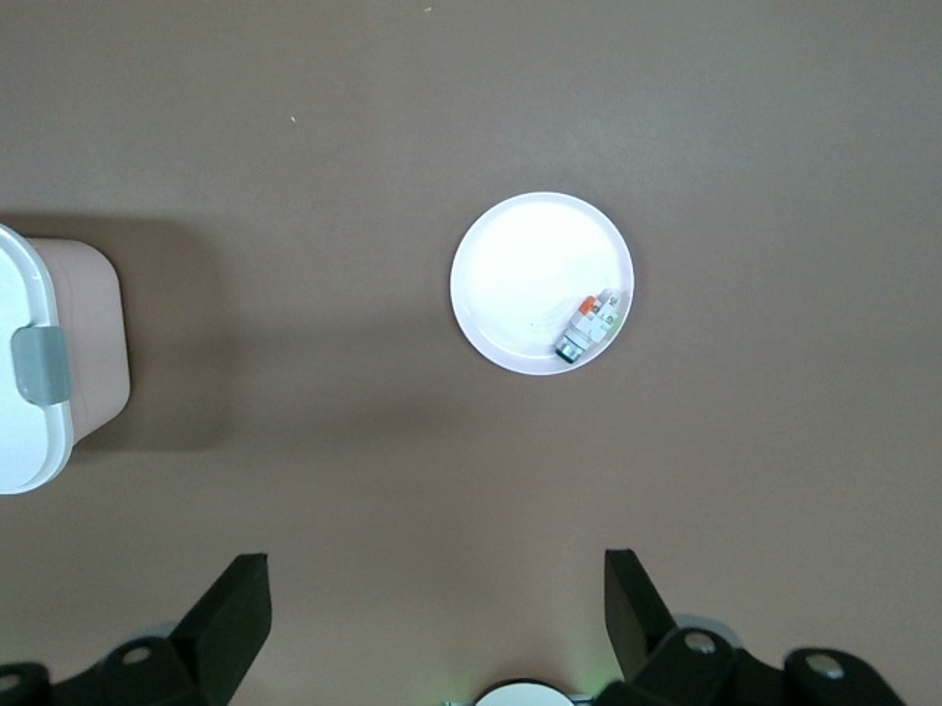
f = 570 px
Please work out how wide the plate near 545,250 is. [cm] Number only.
18.4
